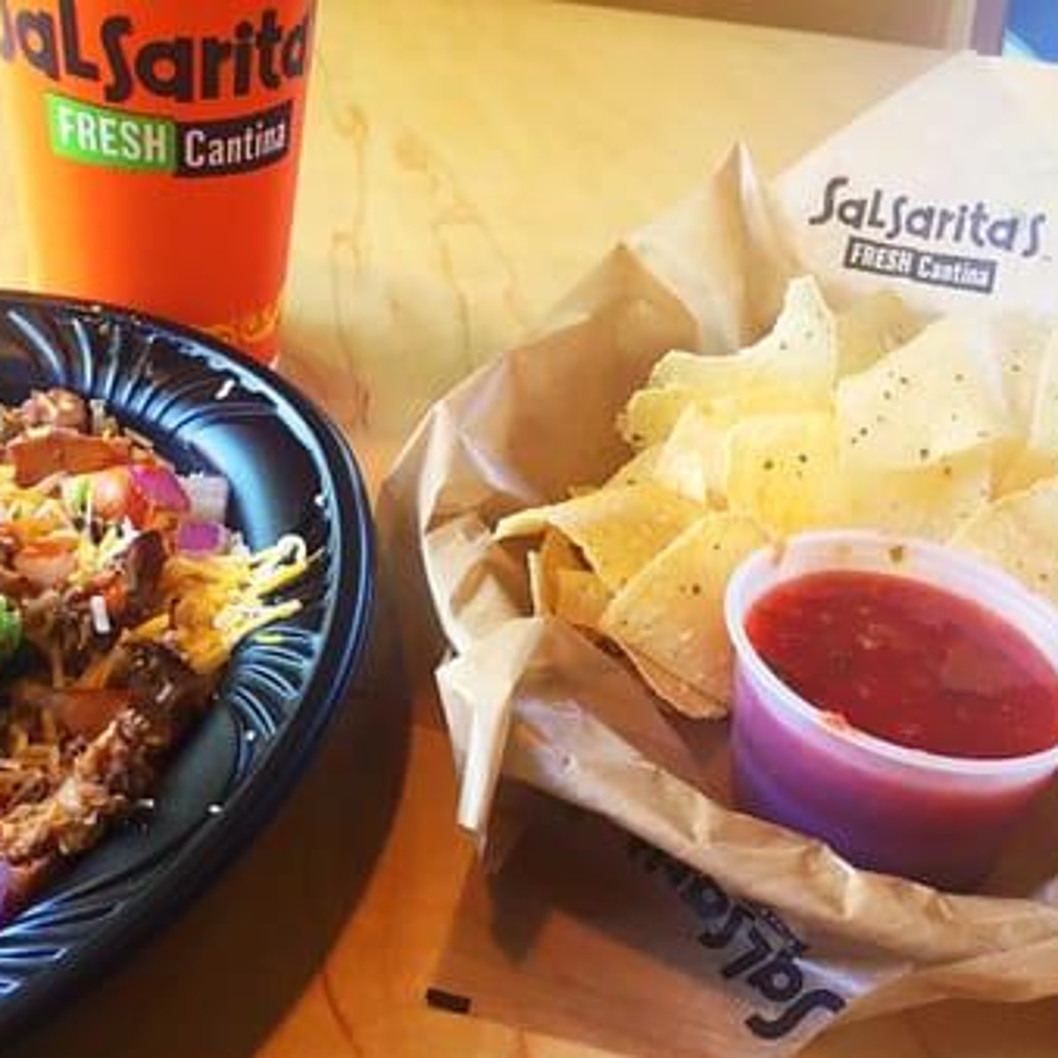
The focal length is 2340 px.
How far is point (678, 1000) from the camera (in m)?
0.413
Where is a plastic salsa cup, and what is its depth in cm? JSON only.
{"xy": [875, 769], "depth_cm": 40.5}
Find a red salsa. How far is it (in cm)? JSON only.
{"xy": [912, 663], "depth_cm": 42.9}
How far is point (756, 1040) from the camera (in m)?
0.405
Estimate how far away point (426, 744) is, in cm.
46.1
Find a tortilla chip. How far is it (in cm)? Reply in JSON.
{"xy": [610, 525], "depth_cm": 45.6}
